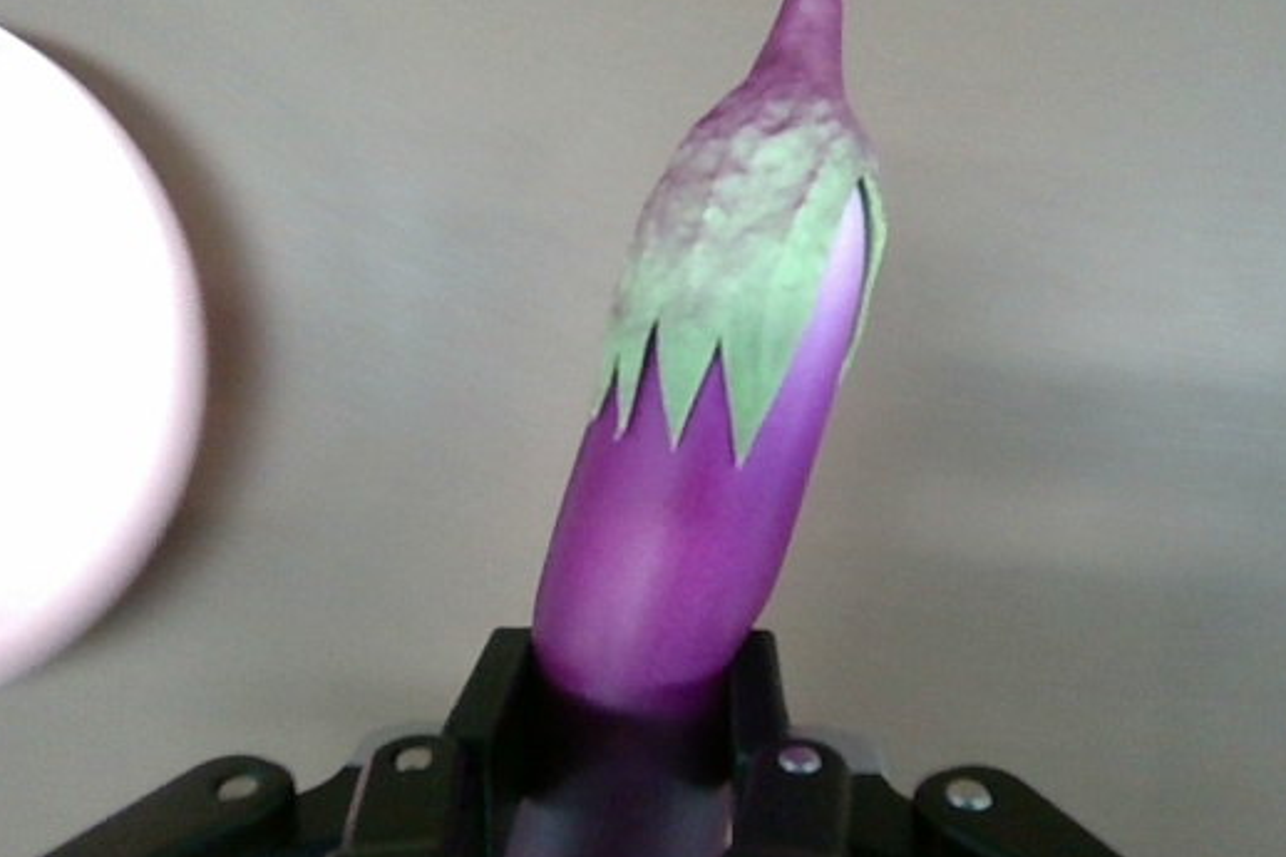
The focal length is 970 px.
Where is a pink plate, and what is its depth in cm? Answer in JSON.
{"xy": [45, 316], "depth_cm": 27.2}
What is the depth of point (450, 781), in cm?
11.2
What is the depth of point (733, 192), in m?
0.12
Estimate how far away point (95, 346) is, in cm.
27.2
